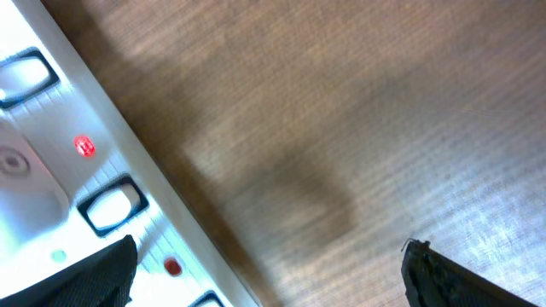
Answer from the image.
In camera coordinates, the point at column 500, row 91 has a depth of 4.2 inches.
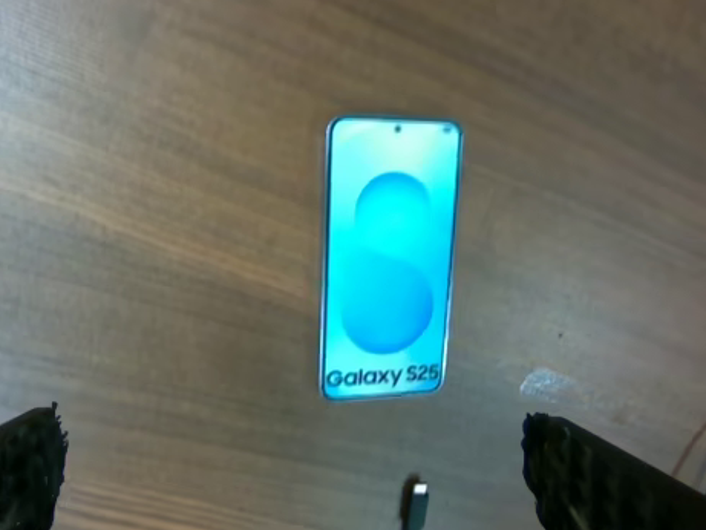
In camera coordinates, the point at column 104, row 311 has a depth of 8.8 inches.
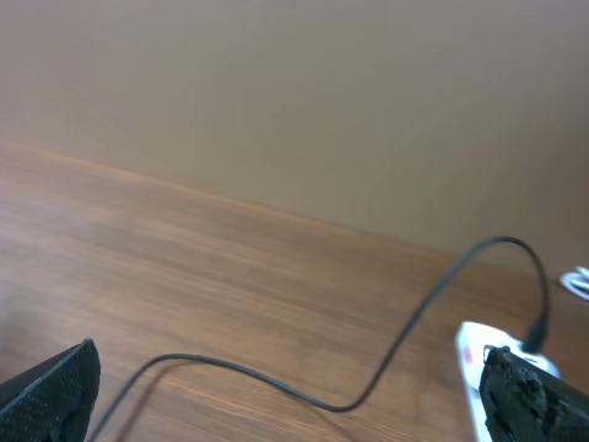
In camera coordinates, the point at column 296, row 386 has a depth of 12.8 inches.
